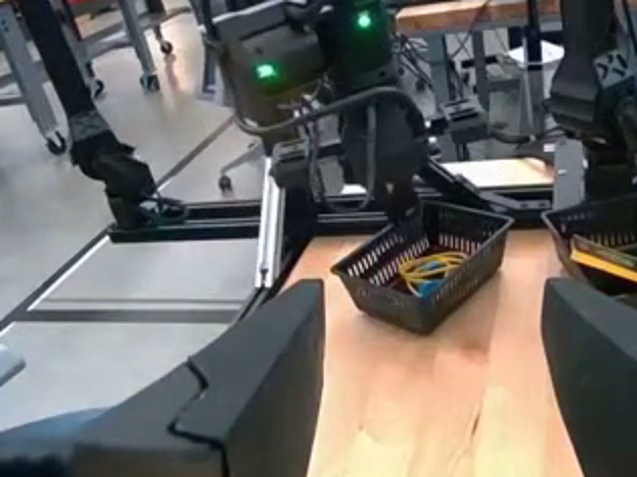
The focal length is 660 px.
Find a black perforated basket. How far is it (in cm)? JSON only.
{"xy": [447, 227], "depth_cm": 70.9}
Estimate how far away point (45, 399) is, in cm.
193.7
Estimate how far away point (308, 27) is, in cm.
47.3
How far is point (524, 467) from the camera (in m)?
0.45
